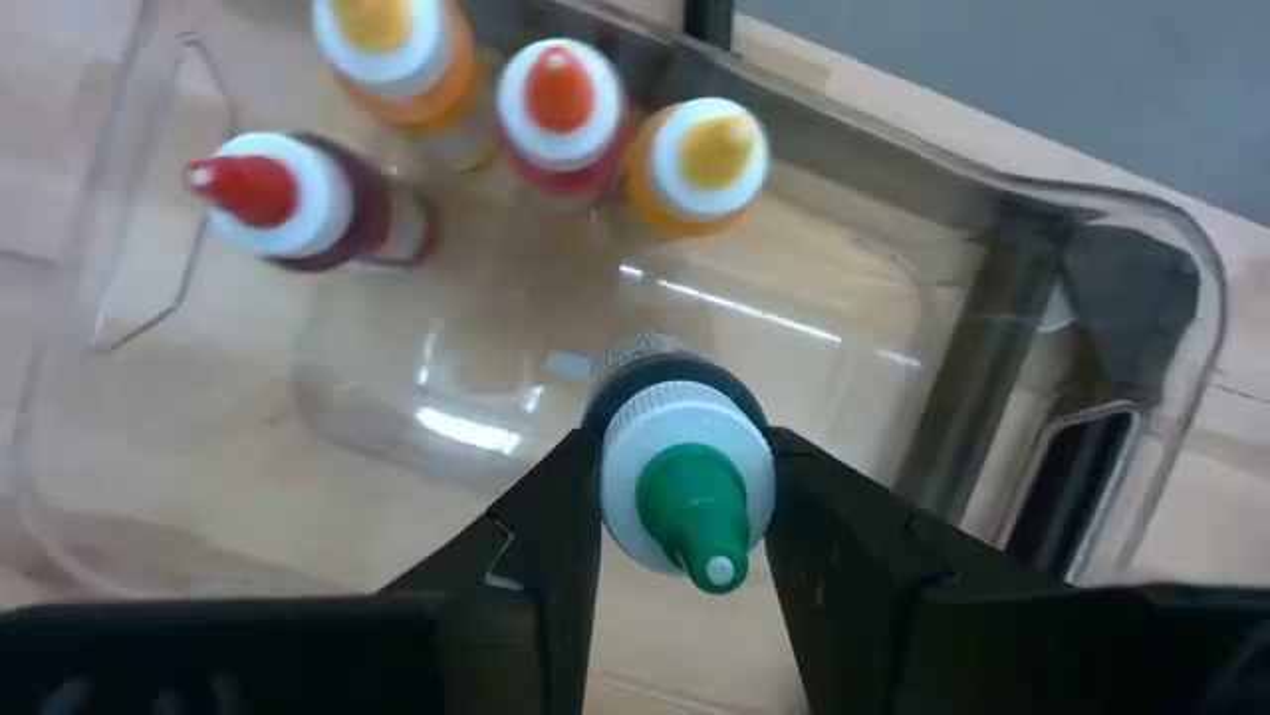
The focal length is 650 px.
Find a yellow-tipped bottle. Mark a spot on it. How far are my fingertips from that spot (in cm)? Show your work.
Where the fingertips would meet: at (693, 465), depth ≈ 10.9 cm
Yellow-tipped bottle: at (699, 161), depth ≈ 14.3 cm
Ahead = object depth − fingertip depth = 14.3 − 10.9 = 3.4 cm
Right of the fingertips ≈ 0.5 cm
Down from the fingertips ≈ -6.1 cm
Straight-line distance = √(ahead² + right² + down²) = √(3.4² + 0.5² + (-6.1)²) = 7.0 cm
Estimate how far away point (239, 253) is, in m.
0.235
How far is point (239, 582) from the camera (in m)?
0.248
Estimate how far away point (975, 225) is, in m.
0.248
